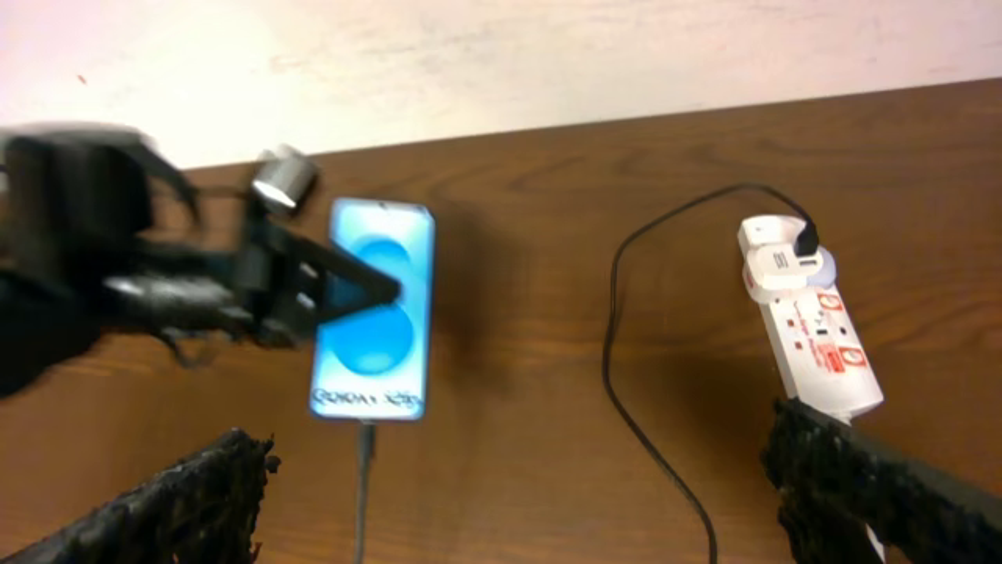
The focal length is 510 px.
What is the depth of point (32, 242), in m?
0.265
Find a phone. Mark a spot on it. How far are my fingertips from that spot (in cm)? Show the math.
Where the fingertips would meet: at (495, 466), depth ~ 9.5 cm
Phone: at (370, 365), depth ~ 34.0 cm
Ahead = object depth - fingertip depth = 34.0 - 9.5 = 24.5 cm
Right of the fingertips ~ -8.4 cm
Down from the fingertips ~ 2.3 cm
Total distance = sqrt(ahead**2 + right**2 + down**2) = sqrt(24.5**2 + (-8.4)**2 + 2.3**2) = 26.0 cm
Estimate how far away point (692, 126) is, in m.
0.635
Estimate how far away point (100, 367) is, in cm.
58.8
